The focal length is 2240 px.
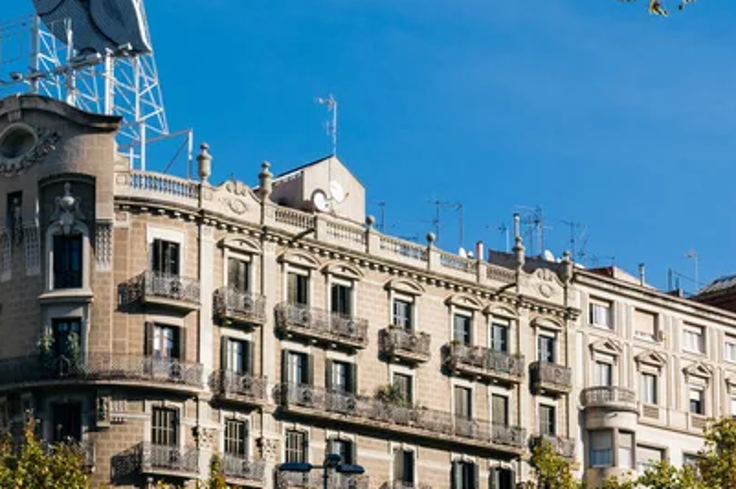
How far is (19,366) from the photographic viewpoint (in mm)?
79418

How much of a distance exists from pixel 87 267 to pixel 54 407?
509 centimetres

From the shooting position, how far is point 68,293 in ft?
261

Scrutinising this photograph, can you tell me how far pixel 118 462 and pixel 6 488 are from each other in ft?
36.3

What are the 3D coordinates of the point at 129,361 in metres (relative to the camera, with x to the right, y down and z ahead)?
(-8.39, 4.10, 78.72)

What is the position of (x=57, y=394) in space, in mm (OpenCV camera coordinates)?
(-10904, 5258, 78684)

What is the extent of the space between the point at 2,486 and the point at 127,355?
41.9 ft

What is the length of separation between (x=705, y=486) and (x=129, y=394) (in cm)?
2064

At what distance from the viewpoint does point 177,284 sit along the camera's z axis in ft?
262

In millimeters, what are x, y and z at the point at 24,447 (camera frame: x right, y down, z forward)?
(-10812, 6389, 70496)

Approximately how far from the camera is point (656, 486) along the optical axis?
76928mm

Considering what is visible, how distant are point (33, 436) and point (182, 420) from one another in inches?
249

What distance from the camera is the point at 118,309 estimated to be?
79.3 meters

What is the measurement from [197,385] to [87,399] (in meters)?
3.96

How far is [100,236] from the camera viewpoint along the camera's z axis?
262ft

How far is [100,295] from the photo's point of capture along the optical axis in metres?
79.4

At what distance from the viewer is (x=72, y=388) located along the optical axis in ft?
257

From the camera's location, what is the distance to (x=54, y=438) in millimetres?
78245
